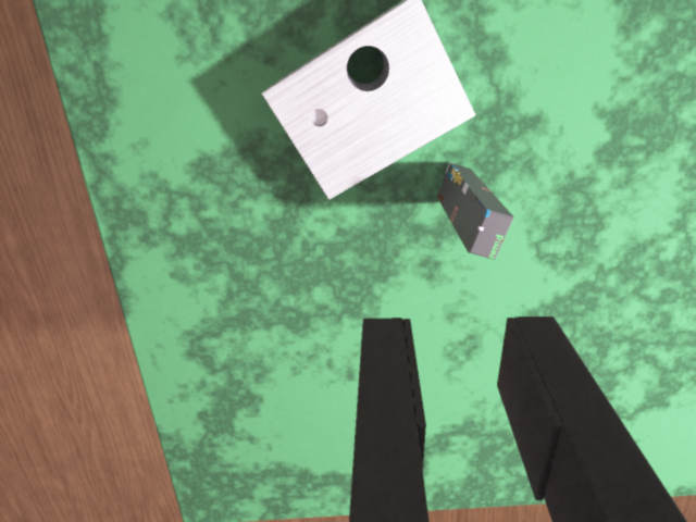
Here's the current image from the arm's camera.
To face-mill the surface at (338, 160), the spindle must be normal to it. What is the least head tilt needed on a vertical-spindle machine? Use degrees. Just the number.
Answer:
0
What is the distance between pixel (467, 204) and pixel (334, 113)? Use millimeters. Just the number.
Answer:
82
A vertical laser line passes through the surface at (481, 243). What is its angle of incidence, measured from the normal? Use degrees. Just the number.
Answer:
1
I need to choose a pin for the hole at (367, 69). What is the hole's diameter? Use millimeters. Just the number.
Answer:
21
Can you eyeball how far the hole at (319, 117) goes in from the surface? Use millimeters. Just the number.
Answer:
6
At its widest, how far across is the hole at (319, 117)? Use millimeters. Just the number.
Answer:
9
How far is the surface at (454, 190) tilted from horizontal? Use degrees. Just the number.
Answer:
90
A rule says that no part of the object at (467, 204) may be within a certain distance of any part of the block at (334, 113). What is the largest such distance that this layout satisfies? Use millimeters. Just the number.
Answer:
27
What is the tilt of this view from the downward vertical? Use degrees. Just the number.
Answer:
25
